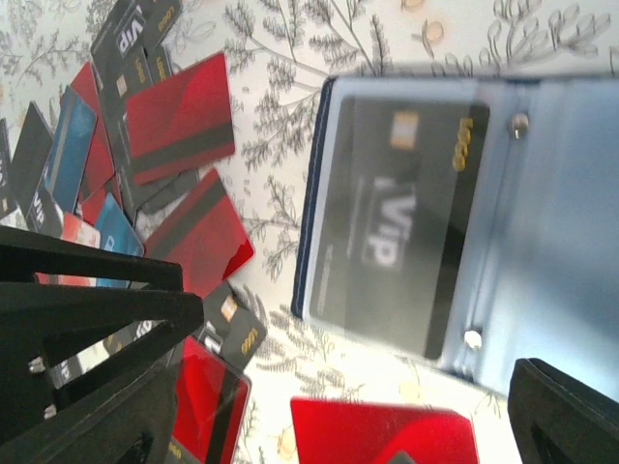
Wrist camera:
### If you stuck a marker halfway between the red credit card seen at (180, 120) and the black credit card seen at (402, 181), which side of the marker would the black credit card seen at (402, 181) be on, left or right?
Right.

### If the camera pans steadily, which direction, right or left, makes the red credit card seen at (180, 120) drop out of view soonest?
Right.

